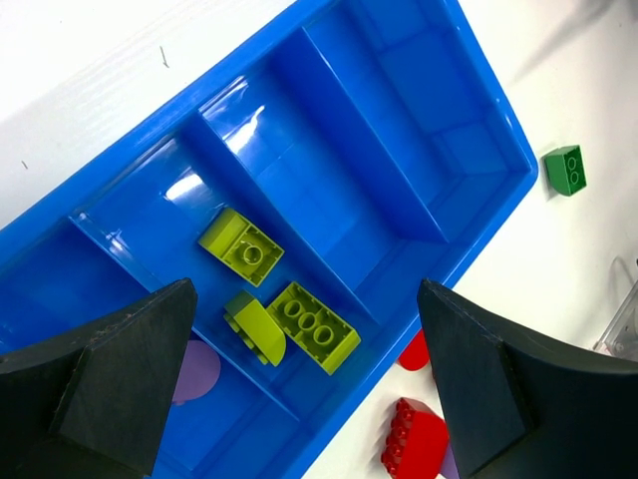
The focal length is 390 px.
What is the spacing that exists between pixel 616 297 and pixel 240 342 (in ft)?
1.65

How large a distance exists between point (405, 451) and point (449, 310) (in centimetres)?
27.0

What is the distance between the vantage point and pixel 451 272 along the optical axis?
0.27 metres

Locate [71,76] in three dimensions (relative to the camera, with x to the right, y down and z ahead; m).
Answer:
(-0.149, -0.097, 0.229)

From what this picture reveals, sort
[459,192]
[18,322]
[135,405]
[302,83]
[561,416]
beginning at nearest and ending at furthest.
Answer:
[561,416] < [135,405] < [18,322] < [302,83] < [459,192]

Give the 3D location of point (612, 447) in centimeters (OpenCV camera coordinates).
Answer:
(4.2, 3.0, 5.6)

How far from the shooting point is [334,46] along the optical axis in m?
0.30

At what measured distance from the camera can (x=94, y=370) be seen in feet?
0.28

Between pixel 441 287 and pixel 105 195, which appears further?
pixel 105 195

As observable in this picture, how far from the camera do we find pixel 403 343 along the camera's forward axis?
250 mm

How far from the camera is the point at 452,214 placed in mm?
319

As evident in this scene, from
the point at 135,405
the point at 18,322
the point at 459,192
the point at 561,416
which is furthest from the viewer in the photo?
the point at 459,192

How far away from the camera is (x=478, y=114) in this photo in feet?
0.95

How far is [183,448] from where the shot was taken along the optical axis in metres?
0.27

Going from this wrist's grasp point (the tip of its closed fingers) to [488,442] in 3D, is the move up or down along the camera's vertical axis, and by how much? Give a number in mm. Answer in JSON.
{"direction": "down", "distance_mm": 28}

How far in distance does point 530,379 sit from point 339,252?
0.24 meters

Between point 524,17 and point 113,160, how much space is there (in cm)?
41.8

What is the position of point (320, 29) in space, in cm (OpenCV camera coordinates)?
(-0.2, -15.8, 29.2)

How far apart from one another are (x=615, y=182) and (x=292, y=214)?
1.445ft

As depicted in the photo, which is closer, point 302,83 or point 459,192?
point 302,83

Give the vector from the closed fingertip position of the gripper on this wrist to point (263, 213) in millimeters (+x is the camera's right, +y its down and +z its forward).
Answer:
(-32, -36, 104)

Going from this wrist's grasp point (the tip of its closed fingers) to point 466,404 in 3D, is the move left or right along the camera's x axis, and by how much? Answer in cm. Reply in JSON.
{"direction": "right", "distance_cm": 4.5}

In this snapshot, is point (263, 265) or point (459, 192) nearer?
point (263, 265)

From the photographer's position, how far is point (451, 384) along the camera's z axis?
0.12 metres

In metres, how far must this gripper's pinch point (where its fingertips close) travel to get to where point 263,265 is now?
0.13

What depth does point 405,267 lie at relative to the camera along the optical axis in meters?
0.30

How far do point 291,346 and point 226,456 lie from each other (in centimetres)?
8.5
